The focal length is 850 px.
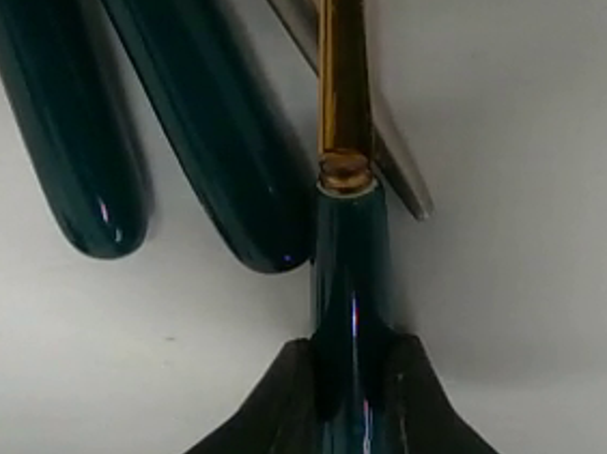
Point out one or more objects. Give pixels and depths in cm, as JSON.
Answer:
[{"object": "utensil", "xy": [349, 261], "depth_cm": 12.4}]

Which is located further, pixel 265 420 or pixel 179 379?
pixel 179 379

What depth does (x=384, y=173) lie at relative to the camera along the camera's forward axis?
0.391 ft

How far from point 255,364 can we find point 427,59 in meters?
0.07

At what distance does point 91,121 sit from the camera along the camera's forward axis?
0.13m

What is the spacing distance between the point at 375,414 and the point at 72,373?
0.07 meters

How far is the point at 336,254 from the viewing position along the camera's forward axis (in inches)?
4.88

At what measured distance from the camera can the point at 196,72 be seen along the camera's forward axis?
0.11m

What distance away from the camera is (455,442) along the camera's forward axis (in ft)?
0.30

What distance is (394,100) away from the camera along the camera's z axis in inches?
4.52

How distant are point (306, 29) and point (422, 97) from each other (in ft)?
0.06

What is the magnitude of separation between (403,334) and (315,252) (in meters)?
0.02

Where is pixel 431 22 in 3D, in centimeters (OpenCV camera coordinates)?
(1.6, -2.6, 10.7)

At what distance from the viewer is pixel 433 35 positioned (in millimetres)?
108

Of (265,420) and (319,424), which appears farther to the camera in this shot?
(319,424)

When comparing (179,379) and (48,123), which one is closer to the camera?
(48,123)

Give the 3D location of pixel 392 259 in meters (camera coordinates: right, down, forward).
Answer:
(0.014, 0.005, 0.129)

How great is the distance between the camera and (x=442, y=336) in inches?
5.33
